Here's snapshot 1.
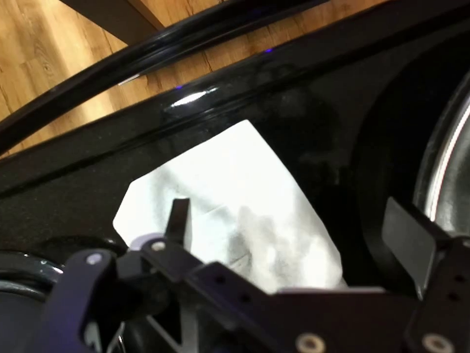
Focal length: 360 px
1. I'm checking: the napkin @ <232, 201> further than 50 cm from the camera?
No
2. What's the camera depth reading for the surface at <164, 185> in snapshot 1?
25.8 cm
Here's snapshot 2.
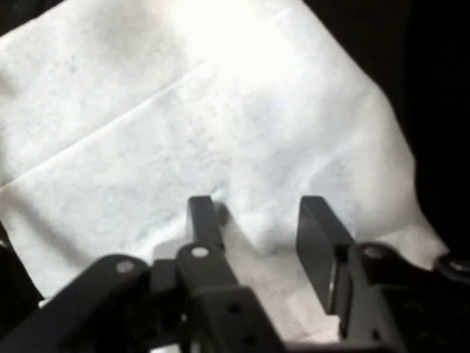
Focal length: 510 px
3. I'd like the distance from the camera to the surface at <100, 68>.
17.8 cm
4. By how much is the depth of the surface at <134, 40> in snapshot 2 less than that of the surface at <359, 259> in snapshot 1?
7.9 cm
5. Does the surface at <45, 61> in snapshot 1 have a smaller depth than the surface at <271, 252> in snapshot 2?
No
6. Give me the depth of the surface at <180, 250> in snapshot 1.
11.0 cm
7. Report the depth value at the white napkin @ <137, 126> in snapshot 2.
17.9 cm
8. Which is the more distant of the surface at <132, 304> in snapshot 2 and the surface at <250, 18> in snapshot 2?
The surface at <250, 18> in snapshot 2
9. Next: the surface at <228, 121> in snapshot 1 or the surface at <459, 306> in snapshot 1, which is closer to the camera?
The surface at <459, 306> in snapshot 1
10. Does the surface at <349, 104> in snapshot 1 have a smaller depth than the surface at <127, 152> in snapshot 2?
No
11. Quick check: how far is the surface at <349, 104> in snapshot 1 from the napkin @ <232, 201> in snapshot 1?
10.3 cm
